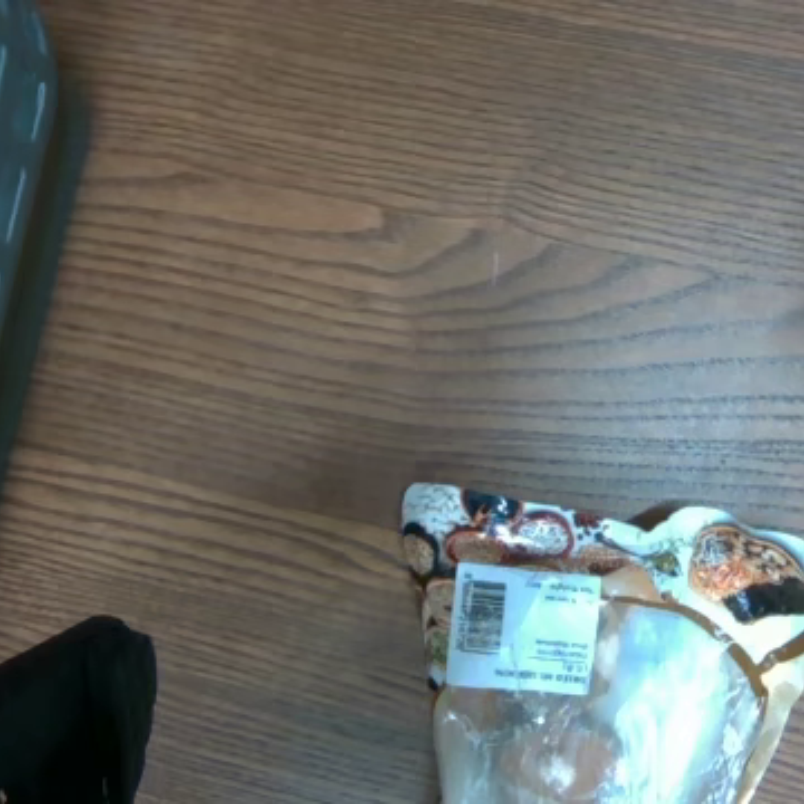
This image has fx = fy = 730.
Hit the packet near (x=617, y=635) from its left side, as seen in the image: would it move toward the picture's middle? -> no
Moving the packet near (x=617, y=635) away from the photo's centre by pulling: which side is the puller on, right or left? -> right
